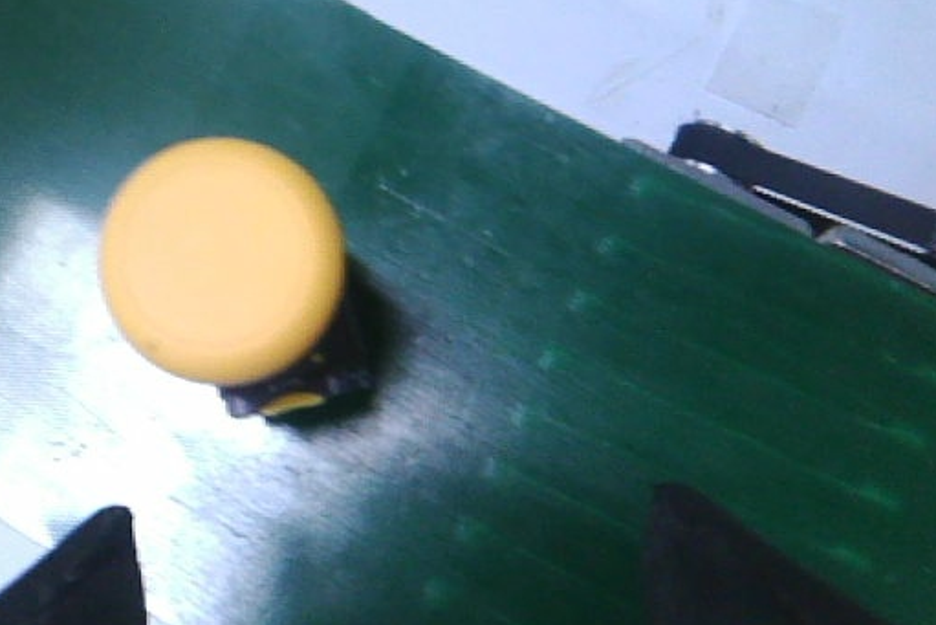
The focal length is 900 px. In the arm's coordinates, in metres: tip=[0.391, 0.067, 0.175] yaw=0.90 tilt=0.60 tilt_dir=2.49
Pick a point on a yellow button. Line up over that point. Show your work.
Yellow button: at (226, 244)
Spot straight below the gripper: (410, 555)
Error right in the image ≈ -0.027 m
Error up in the image ≈ 0.048 m
Image right, in the arm's axes = (cos(yaw), sin(yaw)) = (cos(0.90), sin(0.90)) = (0.622, 0.783)
Image up, in the arm's axes = (-sin(yaw), cos(yaw)) = (-0.783, 0.622)
Move = error right × image right + error up × image up = -0.027 × (0.622, 0.783) + 0.048 × (-0.783, 0.622) = (-0.054, 0.009) m
Target = tip + move = (0.391, 0.067) + (-0.054, 0.009) = (0.337, 0.076) m
Length of the move = √((-0.054)² + 0.009²) = 0.055 m
Lined up before moving (within 0.02 m)? 0.055 ≥ 0.02, so no
